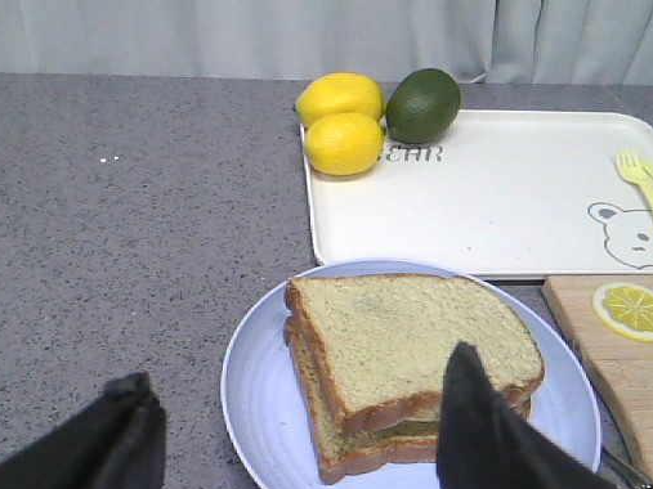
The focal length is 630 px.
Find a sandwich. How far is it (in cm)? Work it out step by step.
Position in the image: (372, 340)
Edge pixels: (299, 383), (529, 332)
Apparent size = sqrt((529 - 299)^2 + (383 - 332)^2) = 236 px
Real size: about 14.5 cm
Distance = focal length * real size / apparent size = 630 * 14.5 / 236 = 38.7 cm
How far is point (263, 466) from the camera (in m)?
0.348
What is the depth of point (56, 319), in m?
0.444
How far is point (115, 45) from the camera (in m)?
0.705
